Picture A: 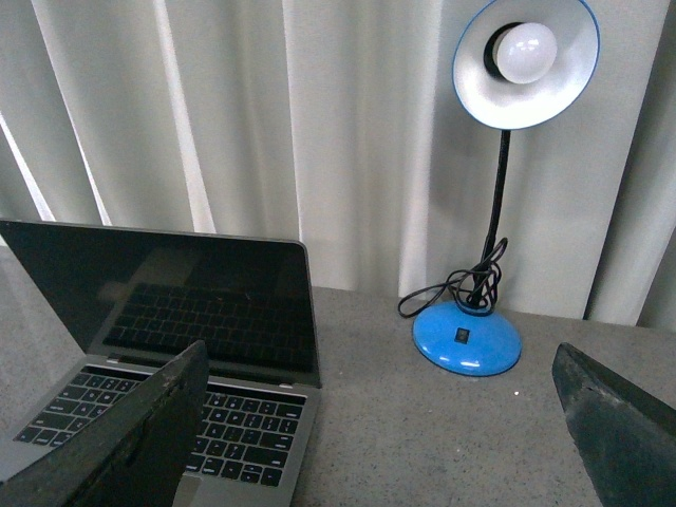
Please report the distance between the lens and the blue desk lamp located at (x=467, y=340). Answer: roughly 52.1cm
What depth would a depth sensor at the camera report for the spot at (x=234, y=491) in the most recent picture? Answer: roughly 37.1cm
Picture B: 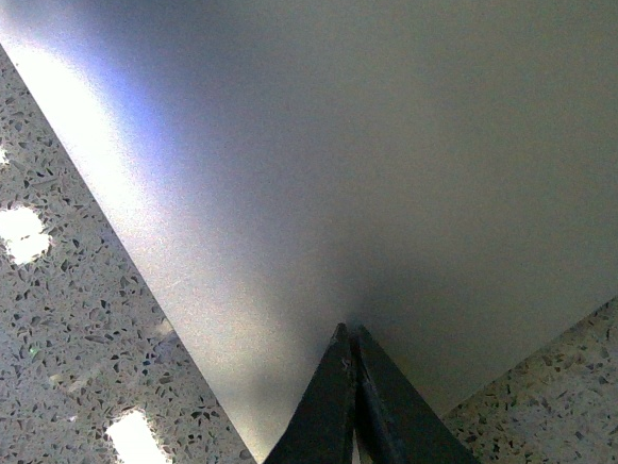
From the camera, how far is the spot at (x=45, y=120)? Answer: roughly 13.1cm
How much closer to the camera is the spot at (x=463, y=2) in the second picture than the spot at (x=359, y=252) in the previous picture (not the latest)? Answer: 53.0cm
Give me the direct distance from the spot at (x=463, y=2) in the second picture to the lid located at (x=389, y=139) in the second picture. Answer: roughly 4.5cm
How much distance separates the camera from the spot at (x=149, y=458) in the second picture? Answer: roughly 11.8cm
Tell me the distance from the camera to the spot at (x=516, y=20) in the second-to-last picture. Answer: roughly 36.2cm
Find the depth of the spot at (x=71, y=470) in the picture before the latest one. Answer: roughly 6.1cm
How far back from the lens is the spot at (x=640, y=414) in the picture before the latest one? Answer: roughly 7.4cm
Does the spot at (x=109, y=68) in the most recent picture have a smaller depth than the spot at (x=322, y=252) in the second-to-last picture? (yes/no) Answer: yes
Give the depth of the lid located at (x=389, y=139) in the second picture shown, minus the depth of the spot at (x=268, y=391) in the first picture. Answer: -36.1cm
